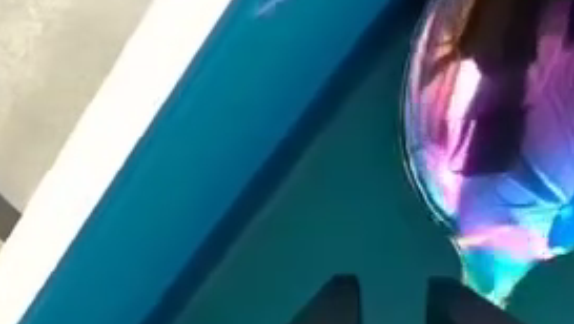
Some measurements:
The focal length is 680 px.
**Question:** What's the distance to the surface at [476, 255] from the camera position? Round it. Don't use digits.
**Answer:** eleven centimetres

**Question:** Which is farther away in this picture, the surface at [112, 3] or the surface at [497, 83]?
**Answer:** the surface at [112, 3]

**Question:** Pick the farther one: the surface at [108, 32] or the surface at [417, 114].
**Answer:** the surface at [108, 32]

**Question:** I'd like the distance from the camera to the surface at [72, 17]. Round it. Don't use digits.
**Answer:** one hundred eleven centimetres

